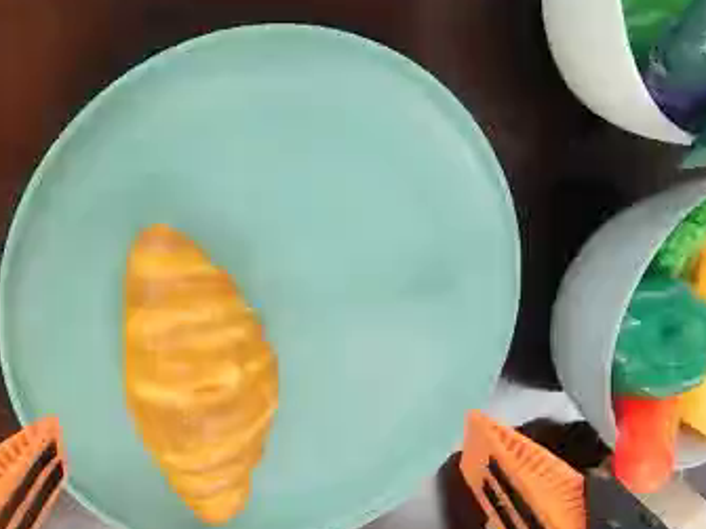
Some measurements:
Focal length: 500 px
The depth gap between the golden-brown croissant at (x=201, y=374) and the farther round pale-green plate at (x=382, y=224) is 6.8 cm.
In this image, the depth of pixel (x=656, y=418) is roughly 26.5 cm.
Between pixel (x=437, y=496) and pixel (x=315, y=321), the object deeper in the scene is pixel (x=437, y=496).
